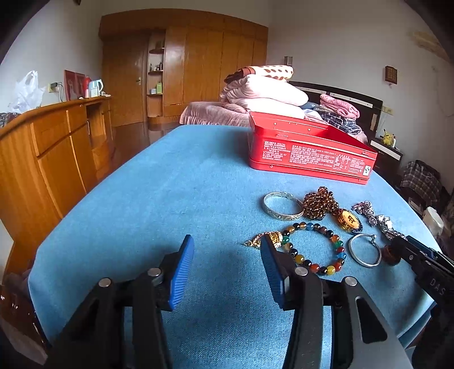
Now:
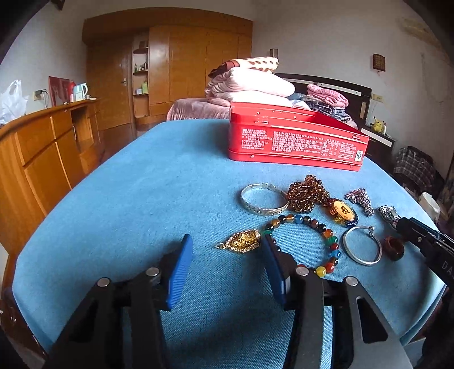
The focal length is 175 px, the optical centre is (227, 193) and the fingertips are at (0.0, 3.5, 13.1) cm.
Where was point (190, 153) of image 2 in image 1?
[211, 160]
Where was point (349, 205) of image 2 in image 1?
[355, 215]
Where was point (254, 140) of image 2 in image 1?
[274, 152]
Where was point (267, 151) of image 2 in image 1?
[285, 162]
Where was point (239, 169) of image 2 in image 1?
[260, 177]
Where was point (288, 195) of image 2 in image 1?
[304, 204]
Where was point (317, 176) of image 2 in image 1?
[328, 188]
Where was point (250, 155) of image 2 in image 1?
[269, 165]
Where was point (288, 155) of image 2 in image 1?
[304, 167]
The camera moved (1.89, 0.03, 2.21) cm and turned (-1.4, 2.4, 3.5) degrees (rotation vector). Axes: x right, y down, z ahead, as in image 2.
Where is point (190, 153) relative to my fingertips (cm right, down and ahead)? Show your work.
In image 1: (211, 160)
Lens distortion: too large to triangulate
Depth by eye ≈ 26.5 cm
Right of the camera ≈ -5.8 cm
Down from the camera ≈ -6.2 cm
Offset = (right, down, depth) - fingertips = (-5.8, -6.2, 26.5) - (0.0, 3.5, 13.1) = (-5.8, -9.7, 13.4) cm
Between the fingers? no
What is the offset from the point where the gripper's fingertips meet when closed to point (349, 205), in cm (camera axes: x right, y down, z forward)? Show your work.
In image 1: (355, 215)
Lens distortion: too large to triangulate
Depth by eye ≈ 15.5 cm
Right of the camera ≈ 13.2 cm
Down from the camera ≈ 1.3 cm
Offset = (right, down, depth) - fingertips = (13.2, 1.3, 15.5) - (0.0, 3.5, 13.1) = (13.2, -2.2, 2.4) cm
Between the fingers? no
